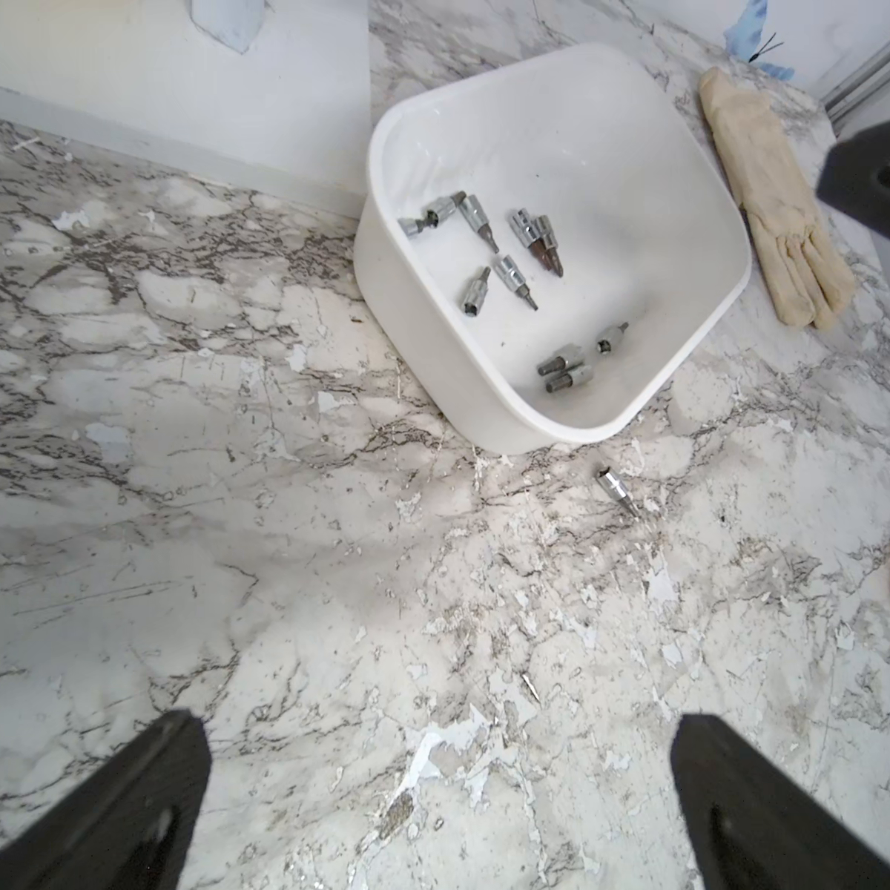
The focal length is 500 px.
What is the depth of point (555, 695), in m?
0.250
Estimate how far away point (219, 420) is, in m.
0.211
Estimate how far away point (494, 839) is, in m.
0.219
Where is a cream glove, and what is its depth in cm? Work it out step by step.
Pixel: (809, 276)
Opposite edges: (738, 88), (828, 327)
Size in the image = √((828 − 738)² + (327 − 88)²) = 255 px
Actual size ≈ 24.4 cm
Depth = focal length × actual size / size in the image = 500 × 24.4 / 255 = 47.8 cm
